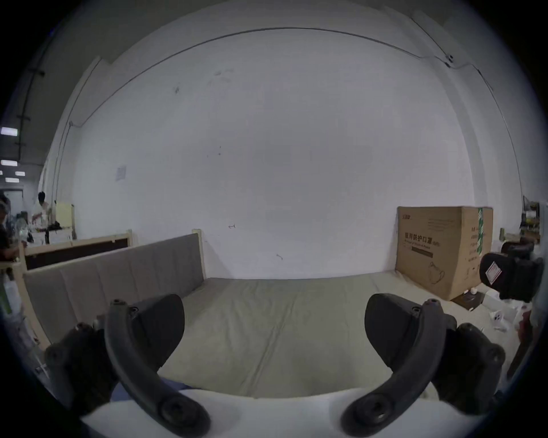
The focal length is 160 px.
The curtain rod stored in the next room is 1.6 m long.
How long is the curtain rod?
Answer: 1.6 m
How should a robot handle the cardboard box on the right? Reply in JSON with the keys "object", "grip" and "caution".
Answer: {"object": "cardboard box", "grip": "hold it by two opposite sides, or push it gently if it is too wide to grasp", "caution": "avoid squeezing hard, as the cardboard may crush"}
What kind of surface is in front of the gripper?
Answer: It is a wide, flat surface covered with a pale, slightly wrinkled greenish-grey sheet.
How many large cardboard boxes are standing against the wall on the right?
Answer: Just one
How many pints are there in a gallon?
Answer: There are 8 pints in a gallon.
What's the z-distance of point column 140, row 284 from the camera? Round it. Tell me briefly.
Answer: Close to 53cm.
